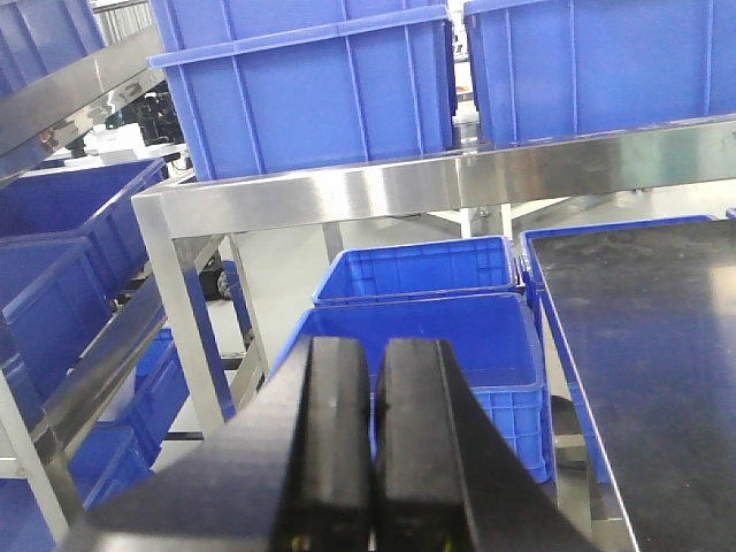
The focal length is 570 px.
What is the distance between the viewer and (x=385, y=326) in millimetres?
1126

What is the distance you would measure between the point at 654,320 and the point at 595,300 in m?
0.052

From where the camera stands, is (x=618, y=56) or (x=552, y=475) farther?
(x=552, y=475)

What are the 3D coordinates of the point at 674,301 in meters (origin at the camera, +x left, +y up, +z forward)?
(-0.251, -0.041, 0.453)

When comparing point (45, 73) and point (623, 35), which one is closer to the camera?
point (623, 35)

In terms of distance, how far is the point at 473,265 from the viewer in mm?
1432

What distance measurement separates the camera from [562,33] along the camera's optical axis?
60.6 cm

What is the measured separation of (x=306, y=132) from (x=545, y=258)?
12.04 inches

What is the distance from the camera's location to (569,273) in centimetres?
53.4

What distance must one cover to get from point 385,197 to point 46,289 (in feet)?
2.096

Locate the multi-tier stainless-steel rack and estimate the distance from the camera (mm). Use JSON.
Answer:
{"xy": [69, 86], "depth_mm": 952}

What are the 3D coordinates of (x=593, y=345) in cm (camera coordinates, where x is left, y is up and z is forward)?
(-17.1, -6.9, 41.3)

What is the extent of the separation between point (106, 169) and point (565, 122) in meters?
1.101

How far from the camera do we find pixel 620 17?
0.597 meters

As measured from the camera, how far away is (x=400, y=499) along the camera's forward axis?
0.075 metres

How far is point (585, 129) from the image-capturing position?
638mm

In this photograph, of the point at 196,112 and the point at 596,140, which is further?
the point at 196,112

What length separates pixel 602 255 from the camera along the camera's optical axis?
559 mm
